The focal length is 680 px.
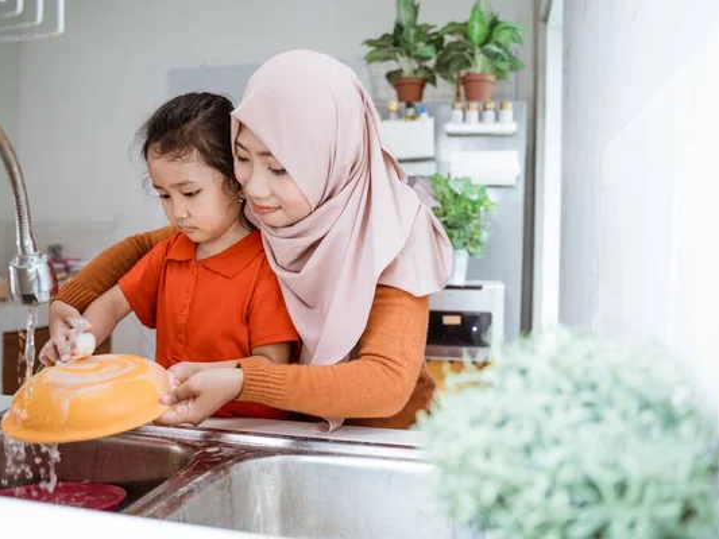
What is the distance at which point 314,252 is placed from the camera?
116cm

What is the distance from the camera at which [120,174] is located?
4.27m

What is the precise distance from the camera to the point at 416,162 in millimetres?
3328

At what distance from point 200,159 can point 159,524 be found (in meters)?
0.77

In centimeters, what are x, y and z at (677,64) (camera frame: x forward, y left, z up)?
(69, -32, 21)

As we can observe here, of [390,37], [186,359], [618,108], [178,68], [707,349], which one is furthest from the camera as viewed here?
[178,68]

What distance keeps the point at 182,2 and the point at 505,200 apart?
7.69 ft

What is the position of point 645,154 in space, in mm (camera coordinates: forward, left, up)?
(671, -282, 114)

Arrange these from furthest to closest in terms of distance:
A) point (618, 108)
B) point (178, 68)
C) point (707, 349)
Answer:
1. point (178, 68)
2. point (618, 108)
3. point (707, 349)

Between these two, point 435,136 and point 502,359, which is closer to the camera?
point 502,359

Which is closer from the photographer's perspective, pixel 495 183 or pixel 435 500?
pixel 435 500

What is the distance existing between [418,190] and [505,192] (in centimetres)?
49

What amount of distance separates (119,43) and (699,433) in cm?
445

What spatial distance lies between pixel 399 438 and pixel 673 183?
58 cm

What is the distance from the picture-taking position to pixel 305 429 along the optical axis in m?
1.05

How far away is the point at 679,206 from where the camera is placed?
0.54m

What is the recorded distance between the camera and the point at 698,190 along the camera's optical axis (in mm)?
493

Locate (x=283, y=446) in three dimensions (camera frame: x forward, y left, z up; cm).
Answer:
(94, 10, -25)

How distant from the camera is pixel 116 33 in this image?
13.9 ft

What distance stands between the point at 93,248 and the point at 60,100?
1007mm

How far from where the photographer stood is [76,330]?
111 cm

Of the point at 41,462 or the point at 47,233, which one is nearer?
the point at 41,462

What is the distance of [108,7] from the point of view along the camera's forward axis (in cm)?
425
